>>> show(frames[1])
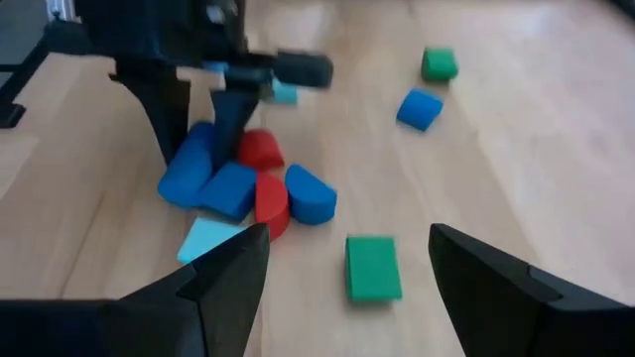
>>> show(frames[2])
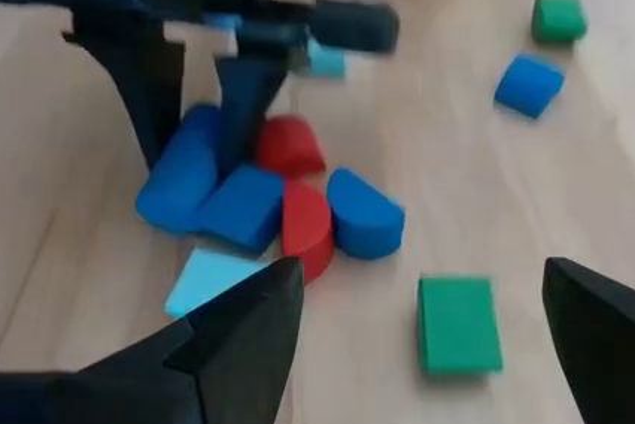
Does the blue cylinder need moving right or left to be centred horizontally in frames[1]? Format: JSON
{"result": "left"}
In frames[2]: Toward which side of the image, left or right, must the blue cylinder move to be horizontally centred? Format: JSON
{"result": "left"}
